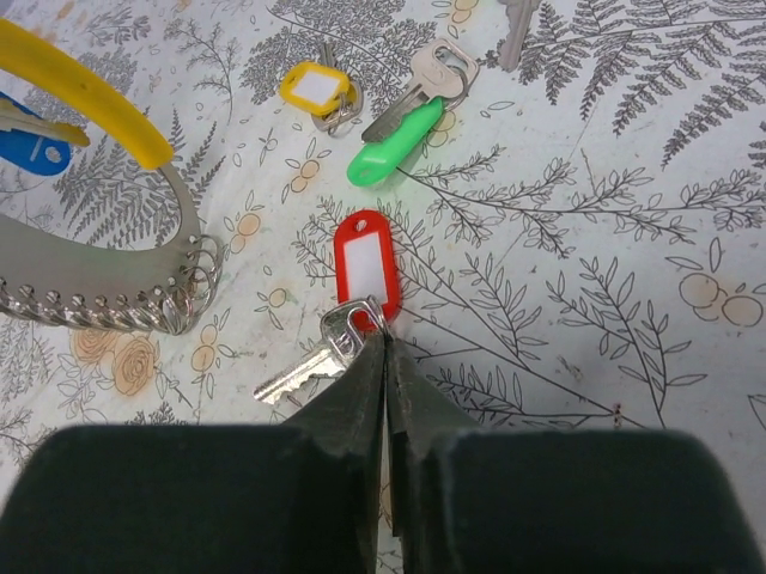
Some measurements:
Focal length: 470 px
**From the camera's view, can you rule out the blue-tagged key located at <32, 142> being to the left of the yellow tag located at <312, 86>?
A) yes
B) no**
B

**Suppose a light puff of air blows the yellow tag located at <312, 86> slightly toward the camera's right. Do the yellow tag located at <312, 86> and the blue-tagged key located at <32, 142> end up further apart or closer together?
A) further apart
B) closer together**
A

